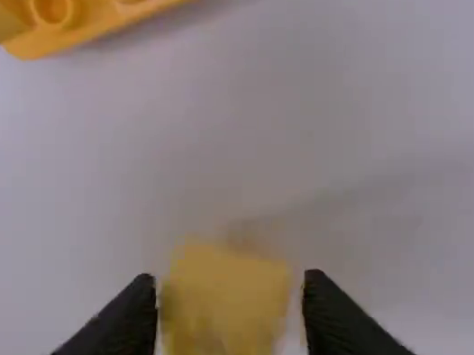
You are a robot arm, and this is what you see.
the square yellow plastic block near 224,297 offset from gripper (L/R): 0.2 centimeters to the left.
